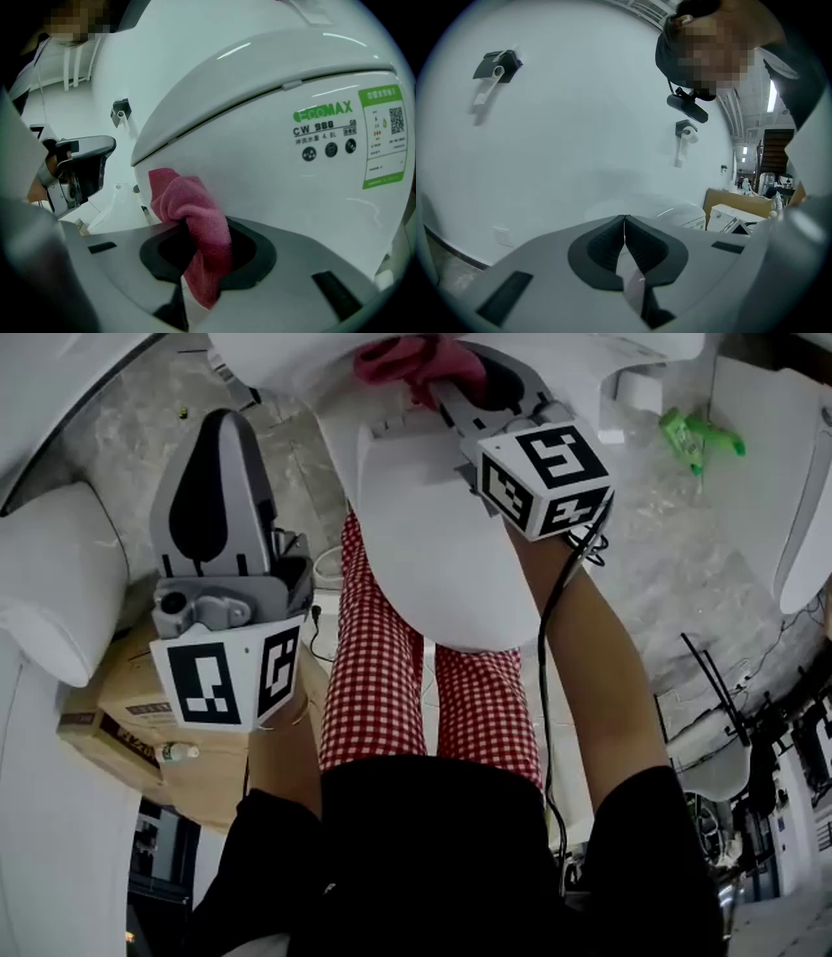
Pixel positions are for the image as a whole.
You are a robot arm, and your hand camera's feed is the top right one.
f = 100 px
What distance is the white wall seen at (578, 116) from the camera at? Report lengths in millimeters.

~343 mm.

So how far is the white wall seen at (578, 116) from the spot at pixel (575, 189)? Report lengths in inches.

~11.2 in.

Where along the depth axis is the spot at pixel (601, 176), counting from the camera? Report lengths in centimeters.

~40.1 cm.

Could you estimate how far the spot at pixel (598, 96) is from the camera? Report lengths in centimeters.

~37.2 cm.

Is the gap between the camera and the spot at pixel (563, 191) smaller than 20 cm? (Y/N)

N.

